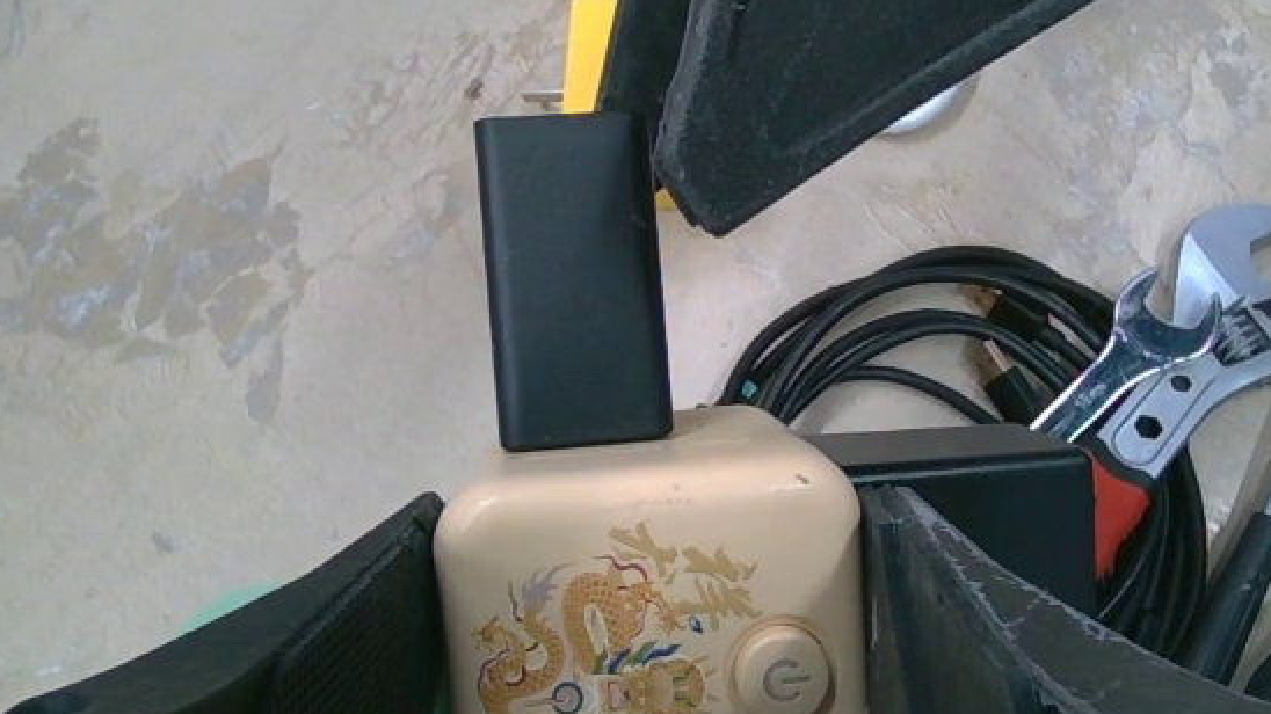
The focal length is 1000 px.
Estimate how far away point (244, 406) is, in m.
0.371
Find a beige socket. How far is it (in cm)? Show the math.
Position in the image: (650, 657)
Edges: (448, 665), (861, 628)
Span in pixels = √((861 - 448)² + (665 - 628)²) = 415 px
Physical span ≈ 5.2 cm
Depth = focal length × physical span / span in pixels = 1000 × 5.2 / 415 = 12.5 cm
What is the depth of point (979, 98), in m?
0.404
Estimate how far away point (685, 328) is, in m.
0.374
